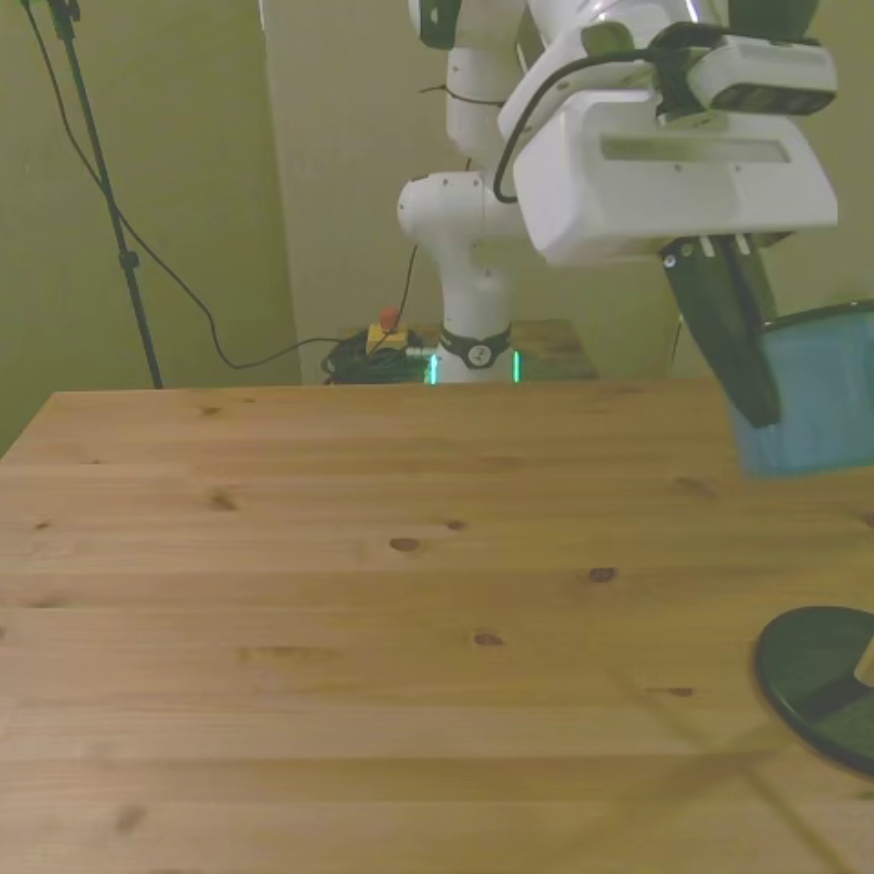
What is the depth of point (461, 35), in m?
0.804
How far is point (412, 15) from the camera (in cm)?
80.8
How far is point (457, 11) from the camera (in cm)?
77.9
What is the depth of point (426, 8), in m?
0.780
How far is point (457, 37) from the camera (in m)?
0.807
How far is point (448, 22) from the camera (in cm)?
78.7
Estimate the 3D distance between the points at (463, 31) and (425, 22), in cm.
4.4
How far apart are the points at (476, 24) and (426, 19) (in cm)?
5.5
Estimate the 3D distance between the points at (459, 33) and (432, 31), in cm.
3.1
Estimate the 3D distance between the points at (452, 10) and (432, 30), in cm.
3.3
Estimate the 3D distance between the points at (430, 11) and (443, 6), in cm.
1.8
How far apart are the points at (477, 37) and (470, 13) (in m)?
0.031
